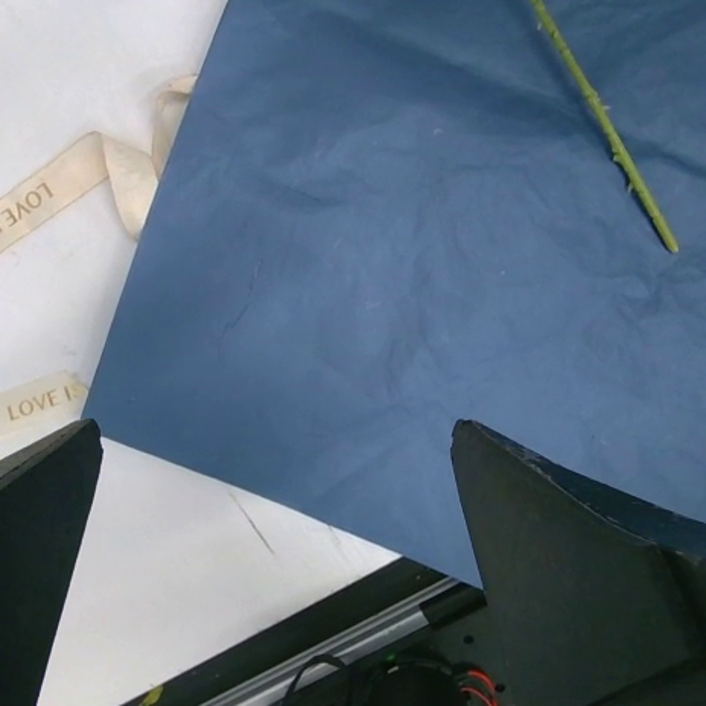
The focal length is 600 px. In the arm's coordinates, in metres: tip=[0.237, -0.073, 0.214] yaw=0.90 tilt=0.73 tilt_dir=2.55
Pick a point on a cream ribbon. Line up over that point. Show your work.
Cream ribbon: at (96, 159)
Spot straight below the gripper: (297, 357)
Offset right in the image ≈ -0.113 m
Offset up in the image ≈ 0.112 m
Image right, in the arm's axes = (cos(yaw), sin(yaw)) = (cos(0.90), sin(0.90)) = (0.622, 0.783)
Image up, in the arm's axes = (-sin(yaw), cos(yaw)) = (-0.783, 0.622)
Move = offset right · image right + offset up · image up = -0.113 · (0.622, 0.783) + 0.112 · (-0.783, 0.622) = (-0.158, -0.019) m
Target = tip + move = (0.237, -0.073) + (-0.158, -0.019) = (0.079, -0.092) m
Length of the move = √((-0.158)² + (-0.019)²) = 0.159 m
Lined up to begin with (within 0.02 m)? 0.159 ≥ 0.02, so no
